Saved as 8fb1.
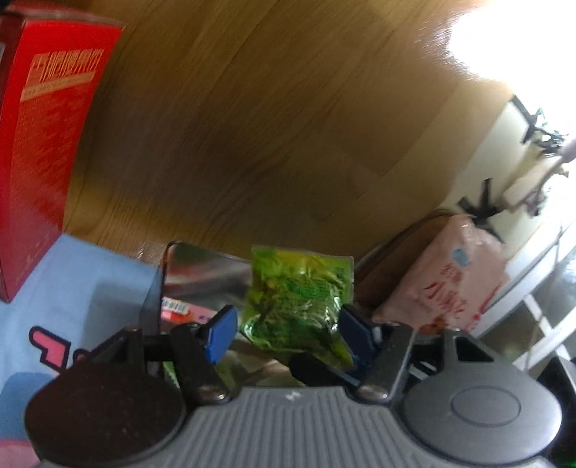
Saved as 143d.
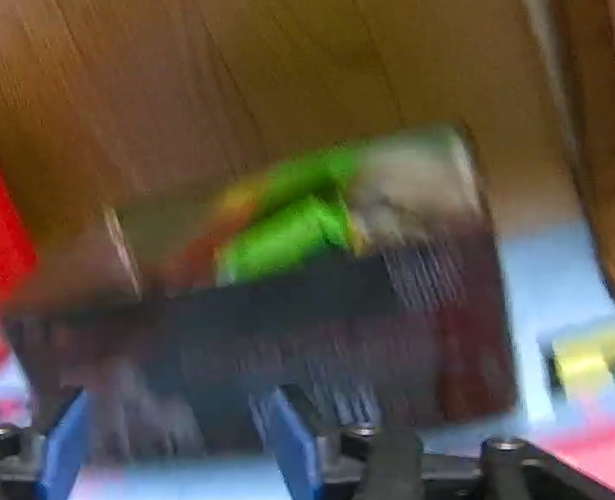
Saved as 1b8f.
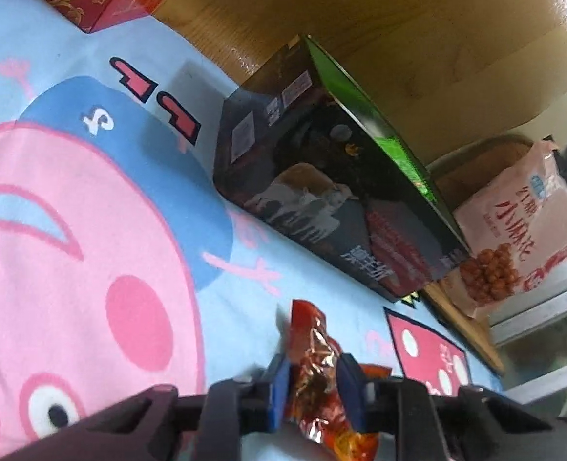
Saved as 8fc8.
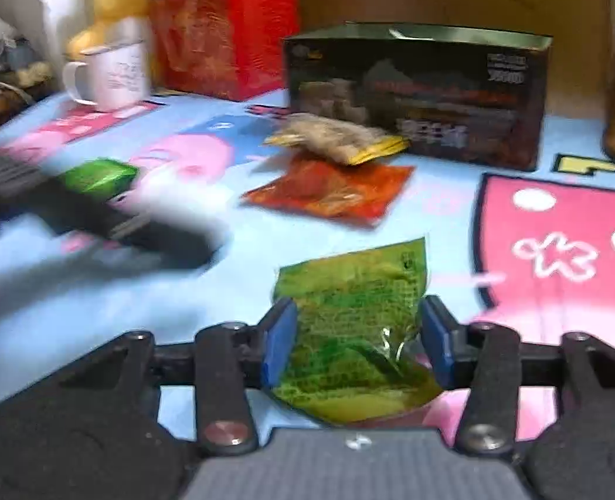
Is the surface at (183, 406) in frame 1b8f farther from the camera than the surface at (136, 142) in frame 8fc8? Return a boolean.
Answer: false
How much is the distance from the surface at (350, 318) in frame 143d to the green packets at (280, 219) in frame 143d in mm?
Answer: roughly 117 mm
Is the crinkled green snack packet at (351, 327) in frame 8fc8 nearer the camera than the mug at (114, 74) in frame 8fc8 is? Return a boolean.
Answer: true
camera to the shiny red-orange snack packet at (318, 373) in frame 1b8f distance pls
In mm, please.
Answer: roughly 144 mm
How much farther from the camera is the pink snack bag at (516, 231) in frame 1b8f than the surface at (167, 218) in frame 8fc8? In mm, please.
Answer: 229 mm
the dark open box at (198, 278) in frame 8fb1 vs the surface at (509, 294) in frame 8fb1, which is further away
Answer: the surface at (509, 294) in frame 8fb1
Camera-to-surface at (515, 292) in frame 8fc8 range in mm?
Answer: roughly 176 mm
